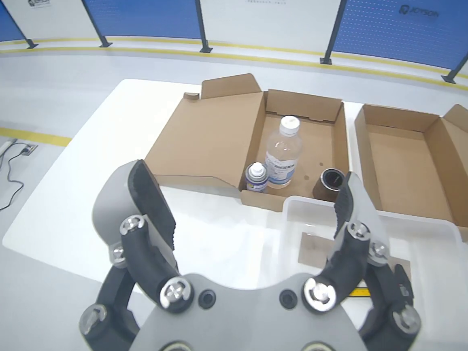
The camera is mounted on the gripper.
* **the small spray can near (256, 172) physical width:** 1.6 inches
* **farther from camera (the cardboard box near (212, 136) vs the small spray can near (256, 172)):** the cardboard box
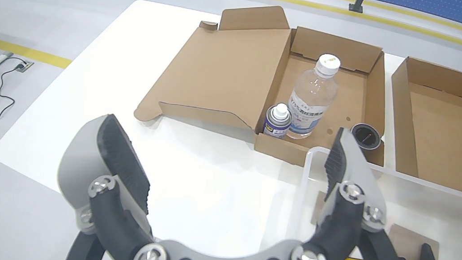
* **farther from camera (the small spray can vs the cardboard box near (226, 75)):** the cardboard box
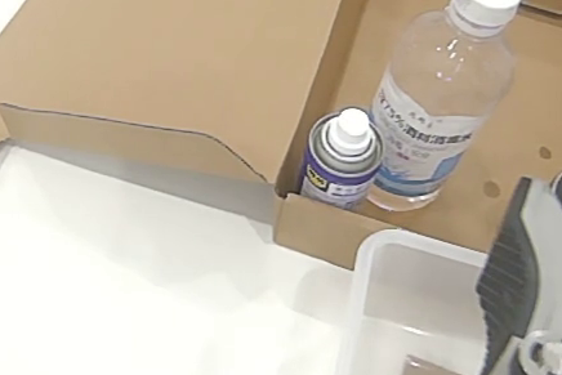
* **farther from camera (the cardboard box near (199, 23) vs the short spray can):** the cardboard box
